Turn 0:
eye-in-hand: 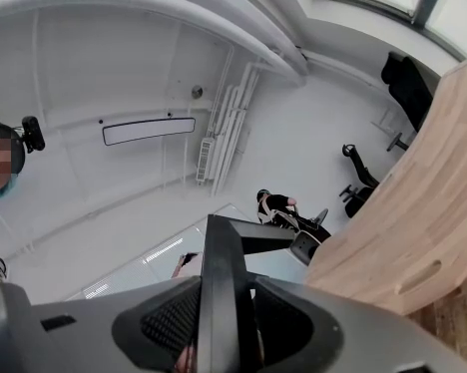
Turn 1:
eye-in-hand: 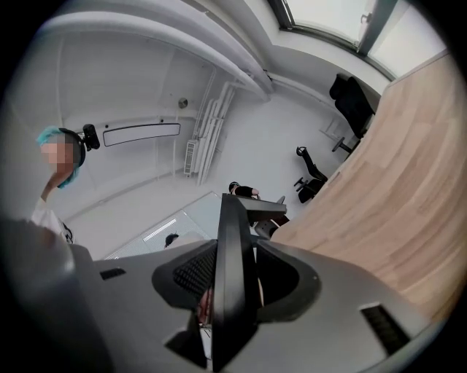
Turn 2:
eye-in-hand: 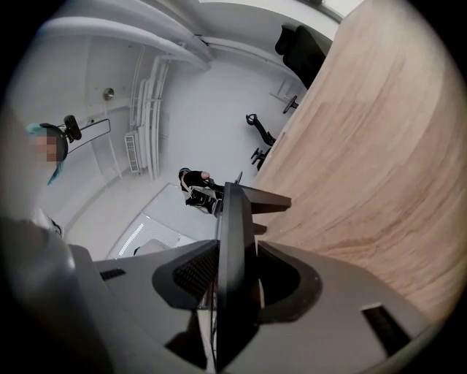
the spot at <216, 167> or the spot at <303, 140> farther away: The spot at <216, 167>
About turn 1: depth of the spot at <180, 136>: 7.9 feet
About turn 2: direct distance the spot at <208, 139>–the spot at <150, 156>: 4.7 feet
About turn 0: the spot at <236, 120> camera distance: 8.8 feet
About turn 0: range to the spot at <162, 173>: 9.5 feet
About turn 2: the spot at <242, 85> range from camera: 4.8 feet
